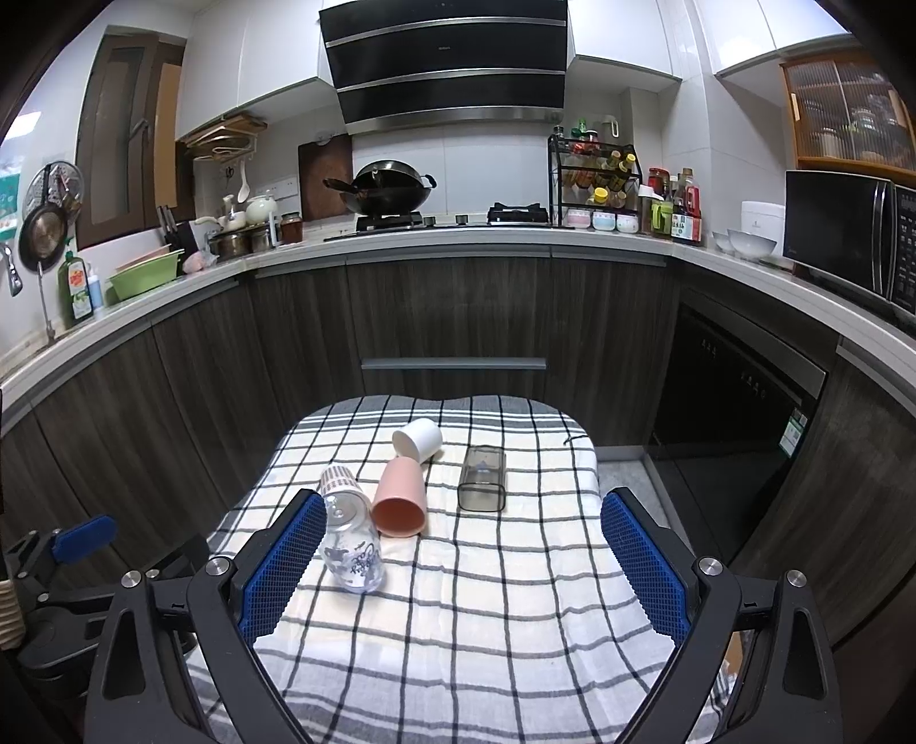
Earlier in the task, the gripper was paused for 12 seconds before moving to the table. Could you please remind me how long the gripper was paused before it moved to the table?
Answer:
12 seconds
Which one is closer up, the patterned paper cup at [337, 479] or the small table at [573, 435]?
Answer:
Going with the patterned paper cup.
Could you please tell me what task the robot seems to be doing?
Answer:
It seems to be getting ready to pick up or arrange the cups on the cloth-covered table.
Roughly how far is the small table at [573, 435] from the patterned paper cup at [337, 479] in the actual scene? No need to be exact.
Answer:
About 42 cm.
Am I right that the white cup at [418, 440] is wider than 10 cm?
Answer:
no
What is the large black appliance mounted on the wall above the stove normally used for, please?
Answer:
It is a range hood, normally used to draw away smoke, steam and cooking smells.
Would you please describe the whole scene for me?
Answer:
This is a kitchen with dark wood-grain lower cabinets, white upper cabinets and a counter curving around the room in the wide-angle view. In front is a table with a black and white checked cloth, holding several cups and similar containers. Two dark gripper parts with blue textured pads reach in from the bottom of the view.
